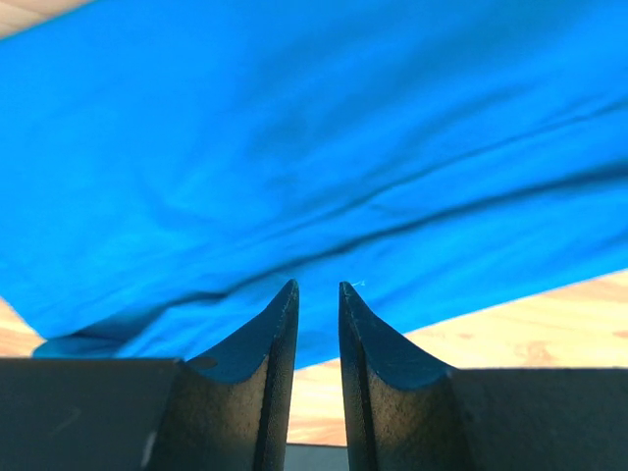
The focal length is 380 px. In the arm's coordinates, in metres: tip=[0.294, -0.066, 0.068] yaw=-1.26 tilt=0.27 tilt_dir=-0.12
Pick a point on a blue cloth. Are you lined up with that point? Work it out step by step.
Blue cloth: pixel (203, 152)
Going straight down, the gripper lands at: (305, 213)
Offset right in the image ≈ -0.046 m
Offset up in the image ≈ 0.035 m
Image right, in the arm's axes = (cos(yaw), sin(yaw)) = (cos(-1.26), sin(-1.26)) = (0.306, -0.952)
Image up, in the arm's axes = (-sin(yaw), cos(yaw)) = (0.952, 0.306)
Move = offset right * image right + offset up * image up = -0.046 * (0.306, -0.952) + 0.035 * (0.952, 0.306) = (0.019, 0.055) m
Target = tip + move = (0.294, -0.066) + (0.019, 0.055) = (0.313, -0.011) m
Length of the move = sqrt(0.019^2 + 0.055^2) = 0.058 m
Lined up (within 0.02 m)? 0.058 >= 0.02, so no
